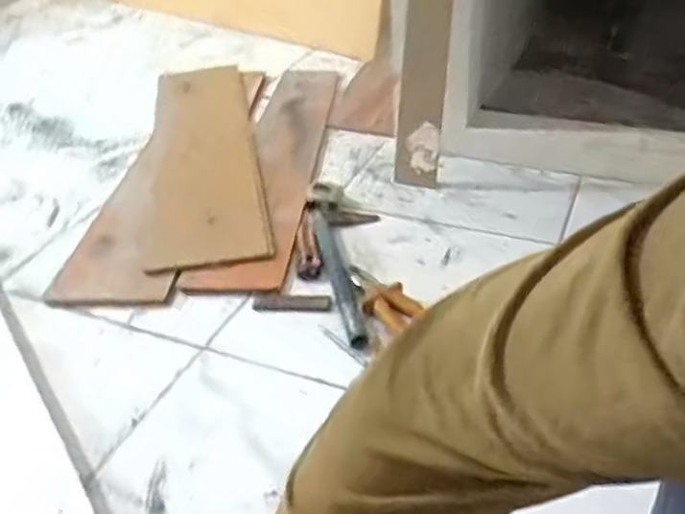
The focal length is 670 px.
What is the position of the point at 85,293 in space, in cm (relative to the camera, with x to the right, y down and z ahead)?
(-38.8, 5.6, 101.1)

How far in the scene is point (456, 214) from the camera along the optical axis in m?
1.177

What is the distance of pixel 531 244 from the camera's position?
3.599 ft

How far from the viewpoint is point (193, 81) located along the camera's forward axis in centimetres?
171.4

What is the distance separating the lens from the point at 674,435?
8.36 inches

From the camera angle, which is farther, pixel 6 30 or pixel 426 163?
pixel 6 30

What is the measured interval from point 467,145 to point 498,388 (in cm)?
111.1

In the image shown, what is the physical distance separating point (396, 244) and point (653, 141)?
1.720 feet

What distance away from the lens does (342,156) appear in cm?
138.6

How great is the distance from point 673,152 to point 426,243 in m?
0.488

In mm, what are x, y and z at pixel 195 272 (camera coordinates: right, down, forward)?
(-227, 24, 1034)

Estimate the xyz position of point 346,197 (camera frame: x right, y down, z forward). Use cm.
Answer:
(0.8, -10.9, 121.6)

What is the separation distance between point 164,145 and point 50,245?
1.090ft

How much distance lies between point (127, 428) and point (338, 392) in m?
0.262

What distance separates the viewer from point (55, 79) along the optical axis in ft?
6.449

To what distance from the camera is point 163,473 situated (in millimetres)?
750

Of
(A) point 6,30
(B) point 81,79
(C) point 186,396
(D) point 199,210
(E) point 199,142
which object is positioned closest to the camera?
(C) point 186,396

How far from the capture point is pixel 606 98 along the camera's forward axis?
151.7 cm

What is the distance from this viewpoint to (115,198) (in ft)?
4.081

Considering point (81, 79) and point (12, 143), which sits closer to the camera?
point (12, 143)

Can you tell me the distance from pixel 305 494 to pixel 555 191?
99.6 cm

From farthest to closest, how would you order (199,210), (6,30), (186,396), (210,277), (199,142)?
(6,30) > (199,142) > (199,210) > (210,277) > (186,396)

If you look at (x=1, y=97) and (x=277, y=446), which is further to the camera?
(x=1, y=97)
